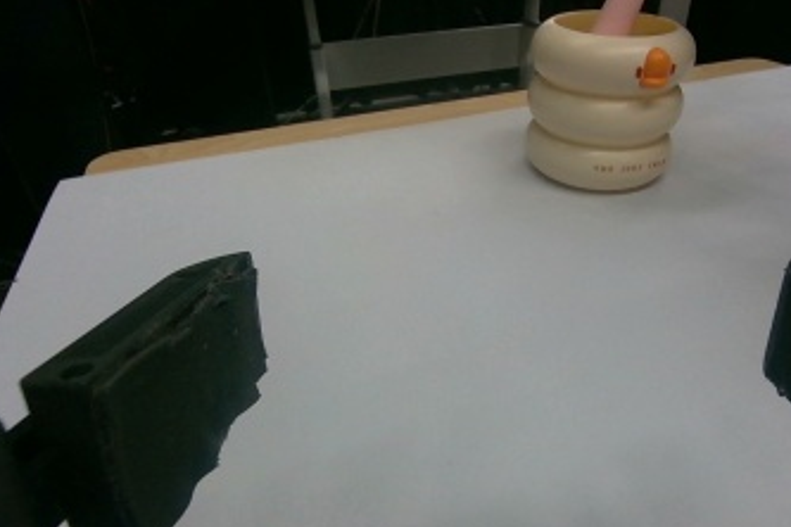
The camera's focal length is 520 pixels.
Determine whether the cup near 604,84 is wider than 0.06 meters. (yes/no)
Answer:
Yes.
